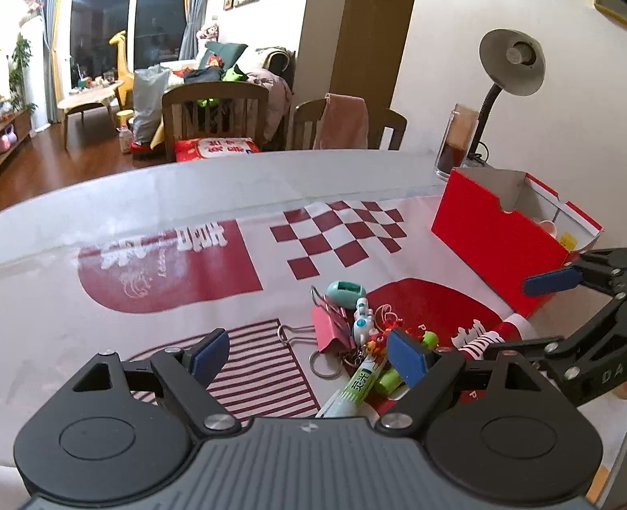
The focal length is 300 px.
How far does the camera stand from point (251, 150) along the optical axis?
1.044 metres

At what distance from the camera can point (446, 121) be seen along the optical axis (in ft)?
3.065

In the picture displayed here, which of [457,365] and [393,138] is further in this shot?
[393,138]

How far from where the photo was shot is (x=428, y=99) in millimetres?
971

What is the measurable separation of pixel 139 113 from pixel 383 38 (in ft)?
6.435

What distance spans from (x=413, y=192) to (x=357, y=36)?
6.269ft

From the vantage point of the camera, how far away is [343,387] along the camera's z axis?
23.2 cm

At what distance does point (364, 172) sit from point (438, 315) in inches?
13.59

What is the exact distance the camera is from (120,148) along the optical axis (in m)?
2.063

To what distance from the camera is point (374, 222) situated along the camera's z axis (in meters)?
0.416

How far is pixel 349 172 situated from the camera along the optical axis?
0.548m

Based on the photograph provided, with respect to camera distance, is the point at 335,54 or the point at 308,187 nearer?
the point at 308,187

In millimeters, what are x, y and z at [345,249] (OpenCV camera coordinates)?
(38, -7, 361)

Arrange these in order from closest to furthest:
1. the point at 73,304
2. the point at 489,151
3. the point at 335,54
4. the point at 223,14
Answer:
the point at 73,304 → the point at 489,151 → the point at 335,54 → the point at 223,14

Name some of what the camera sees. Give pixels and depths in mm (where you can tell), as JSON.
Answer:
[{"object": "glass jar", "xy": [458, 137]}, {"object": "pink binder clip", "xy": [331, 324], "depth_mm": 249}, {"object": "white figure keychain", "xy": [361, 320], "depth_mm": 256}, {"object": "desk lamp", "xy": [509, 65], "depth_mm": 407}, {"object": "teal sharpener", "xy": [346, 293], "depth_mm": 290}, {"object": "red open box", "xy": [504, 242], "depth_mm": 323}]

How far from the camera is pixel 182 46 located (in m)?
3.281

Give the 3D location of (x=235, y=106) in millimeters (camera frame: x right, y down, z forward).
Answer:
(-427, -818, 1485)

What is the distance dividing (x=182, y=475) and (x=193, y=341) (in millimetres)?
219
